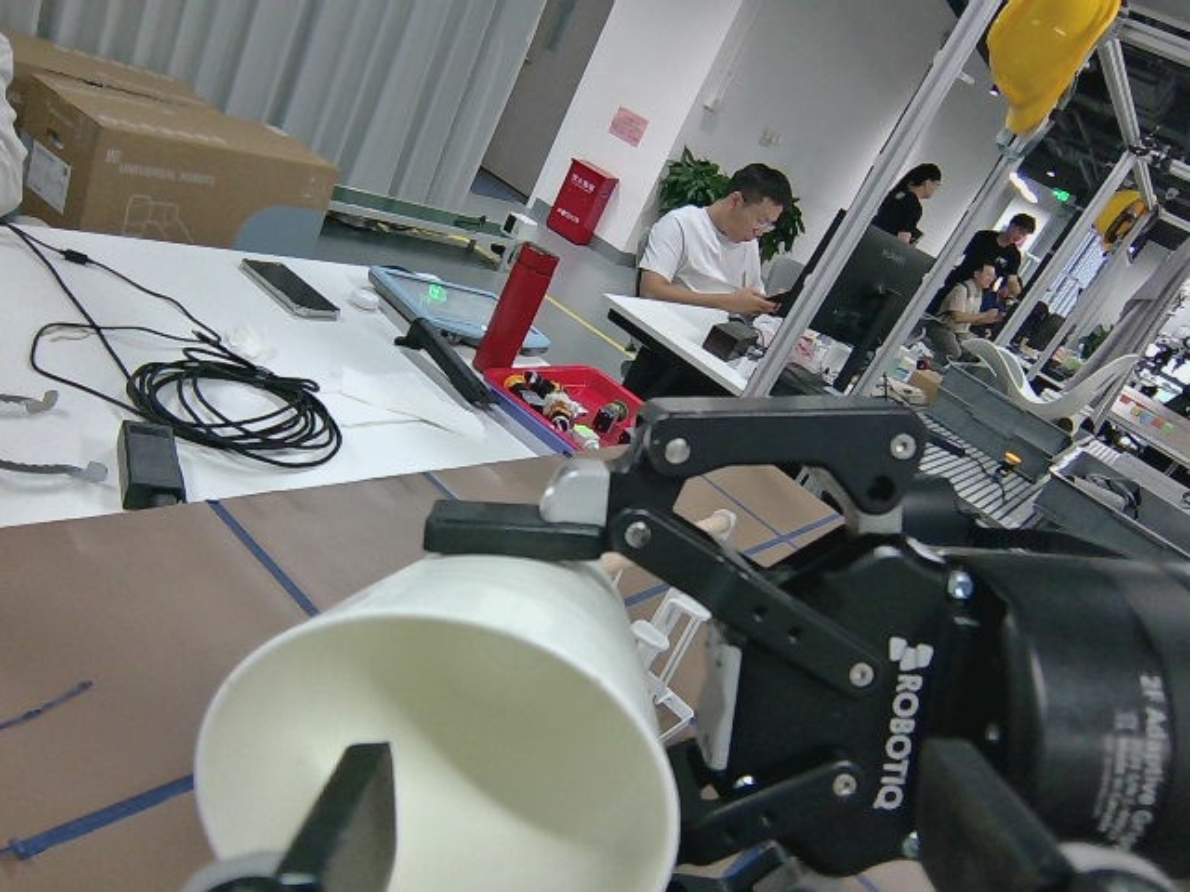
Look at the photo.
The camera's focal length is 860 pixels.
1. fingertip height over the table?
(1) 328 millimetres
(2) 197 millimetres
1
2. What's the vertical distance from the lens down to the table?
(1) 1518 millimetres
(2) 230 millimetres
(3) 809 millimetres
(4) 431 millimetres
4
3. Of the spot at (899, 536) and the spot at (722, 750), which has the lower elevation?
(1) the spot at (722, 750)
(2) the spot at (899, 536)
1
